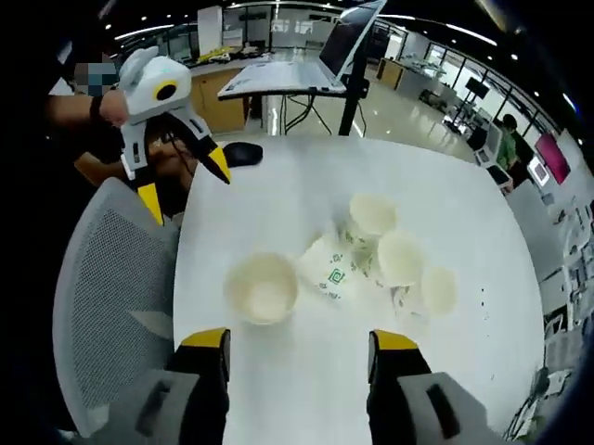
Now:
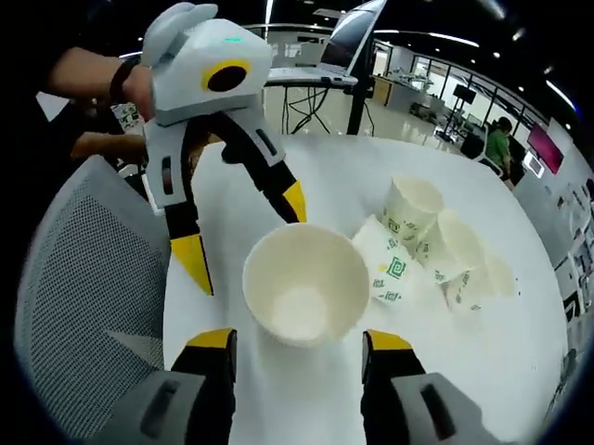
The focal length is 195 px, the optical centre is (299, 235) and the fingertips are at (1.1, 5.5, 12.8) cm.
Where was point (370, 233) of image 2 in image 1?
[318, 249]
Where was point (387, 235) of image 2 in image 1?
[334, 251]
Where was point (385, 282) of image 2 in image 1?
[327, 285]
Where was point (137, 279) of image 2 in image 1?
[151, 269]
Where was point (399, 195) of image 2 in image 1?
[350, 217]
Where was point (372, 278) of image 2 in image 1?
[317, 282]
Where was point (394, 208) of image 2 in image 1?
[350, 224]
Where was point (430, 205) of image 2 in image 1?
[379, 227]
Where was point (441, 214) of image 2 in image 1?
[386, 237]
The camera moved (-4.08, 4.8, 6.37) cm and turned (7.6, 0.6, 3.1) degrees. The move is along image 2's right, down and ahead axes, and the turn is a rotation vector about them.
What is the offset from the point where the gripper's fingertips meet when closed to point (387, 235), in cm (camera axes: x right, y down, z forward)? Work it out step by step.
In image 1: (334, 251)
Lens distortion: too large to triangulate
Estimated depth ≈ 16.8 cm
Right of the camera ≈ 8.2 cm
Down from the camera ≈ 0.0 cm
From the fingertips = (right, down, depth) − fingertips = (8.2, 0.0, 16.8) − (1.1, 5.5, 12.8) = (7.1, -5.5, 4.0) cm
Is that point where the fingertips would close? no
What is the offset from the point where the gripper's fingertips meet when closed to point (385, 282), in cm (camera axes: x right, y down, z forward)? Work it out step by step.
In image 1: (327, 285)
Lens distortion: too large to triangulate
Estimated depth ≈ 15.9 cm
Right of the camera ≈ 7.7 cm
Down from the camera ≈ 4.2 cm
From the fingertips = (right, down, depth) − fingertips = (7.7, 4.2, 15.9) − (1.1, 5.5, 12.8) = (6.6, -1.3, 3.1) cm
Is that point where the fingertips would close? no
